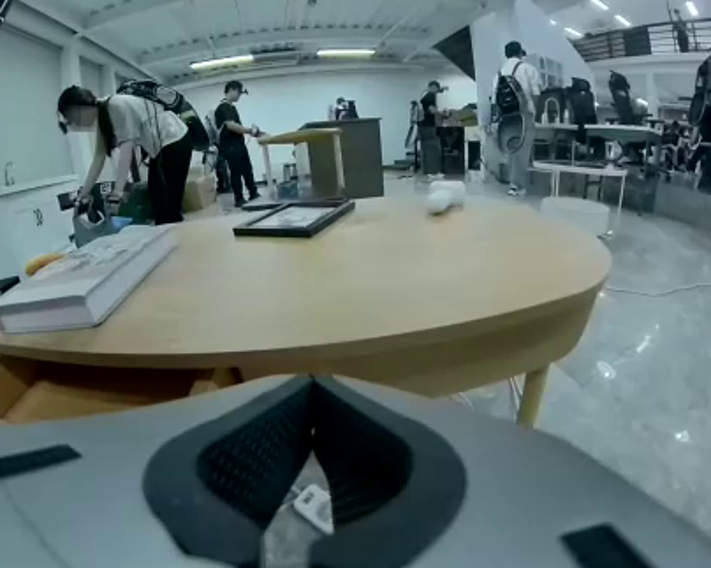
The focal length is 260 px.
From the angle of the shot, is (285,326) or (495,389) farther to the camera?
(495,389)

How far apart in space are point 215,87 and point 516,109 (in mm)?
4893

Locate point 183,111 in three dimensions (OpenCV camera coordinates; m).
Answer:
(-1.127, -1.133, 1.309)

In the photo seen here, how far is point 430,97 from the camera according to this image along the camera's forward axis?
3779mm

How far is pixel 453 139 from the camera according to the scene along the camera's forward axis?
4234 millimetres

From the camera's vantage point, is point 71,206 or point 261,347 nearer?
point 261,347

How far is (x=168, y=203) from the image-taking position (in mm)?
1367

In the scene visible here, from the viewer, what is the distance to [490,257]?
28.7 cm

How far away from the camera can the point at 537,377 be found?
1.212 ft

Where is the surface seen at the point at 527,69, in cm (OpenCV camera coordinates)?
(193.7, -218.4, 208.1)

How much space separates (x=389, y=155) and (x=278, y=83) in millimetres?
2579

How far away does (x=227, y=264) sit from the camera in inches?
12.33

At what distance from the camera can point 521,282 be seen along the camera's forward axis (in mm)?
236

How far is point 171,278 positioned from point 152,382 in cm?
13.0

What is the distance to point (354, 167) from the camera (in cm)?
150.1

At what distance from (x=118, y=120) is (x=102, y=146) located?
0.214m

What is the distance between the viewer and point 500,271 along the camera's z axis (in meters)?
0.258

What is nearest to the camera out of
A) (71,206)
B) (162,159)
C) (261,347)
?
(261,347)

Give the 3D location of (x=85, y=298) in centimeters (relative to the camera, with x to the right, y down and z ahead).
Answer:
(-24.7, 2.3, 17.4)

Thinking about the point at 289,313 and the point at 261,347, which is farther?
the point at 289,313

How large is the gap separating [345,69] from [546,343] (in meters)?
5.669

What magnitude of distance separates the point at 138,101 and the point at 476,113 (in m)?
5.199

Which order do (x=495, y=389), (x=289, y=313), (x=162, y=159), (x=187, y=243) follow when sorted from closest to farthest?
(x=289, y=313) → (x=187, y=243) → (x=495, y=389) → (x=162, y=159)
